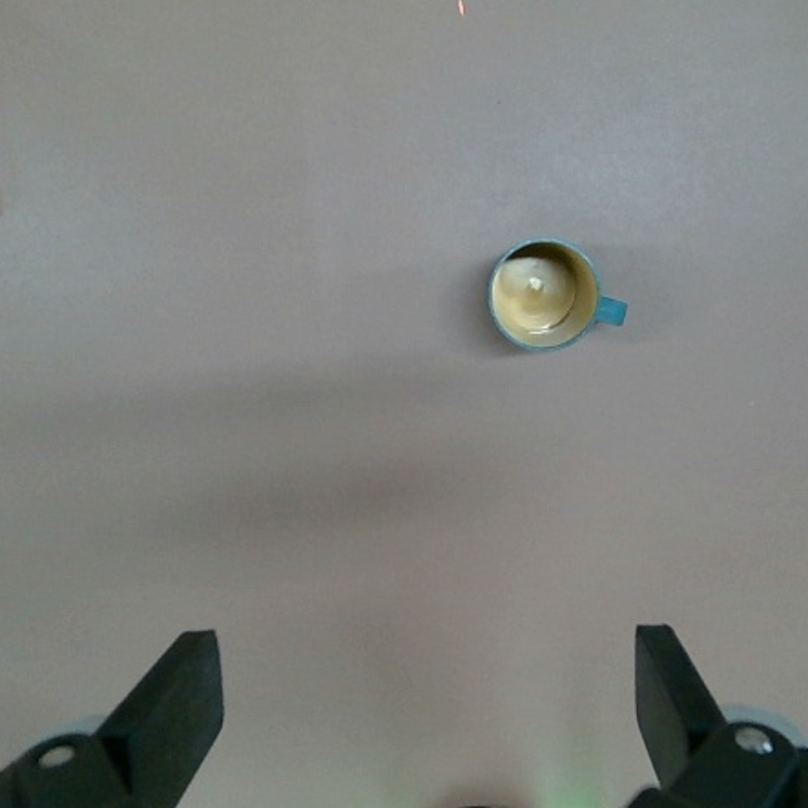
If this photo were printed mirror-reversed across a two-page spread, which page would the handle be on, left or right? left
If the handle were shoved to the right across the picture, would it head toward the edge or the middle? the edge
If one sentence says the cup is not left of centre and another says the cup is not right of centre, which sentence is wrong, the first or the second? the second
